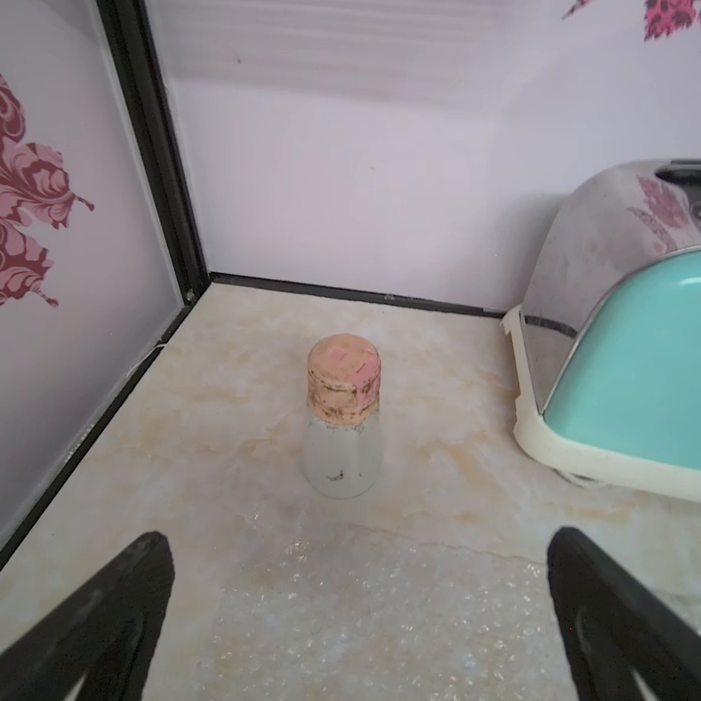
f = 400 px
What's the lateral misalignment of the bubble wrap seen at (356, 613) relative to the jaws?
right 0.3 centimeters

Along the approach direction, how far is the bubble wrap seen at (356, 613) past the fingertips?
8.8 centimeters

